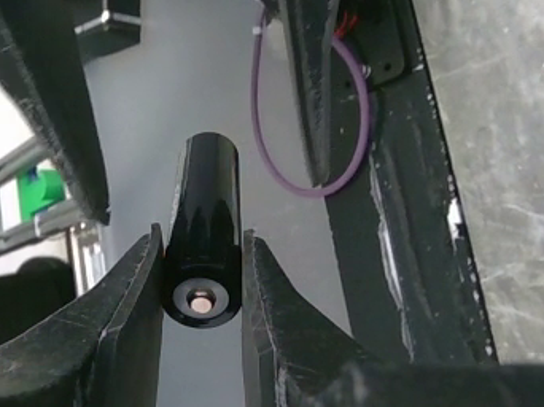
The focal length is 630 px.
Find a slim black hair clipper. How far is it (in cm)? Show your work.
Pixel: (209, 220)
Endpoints: (172, 230), (239, 230)
Apparent size = 239 - 172 = 67 px
Physical size ≈ 1.6 cm
Distance from the camera = focal length * physical size / apparent size = 630 * 1.6 / 67 = 15.0 cm
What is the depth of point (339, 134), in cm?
53.6
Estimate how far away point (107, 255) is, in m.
0.816
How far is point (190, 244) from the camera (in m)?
0.138
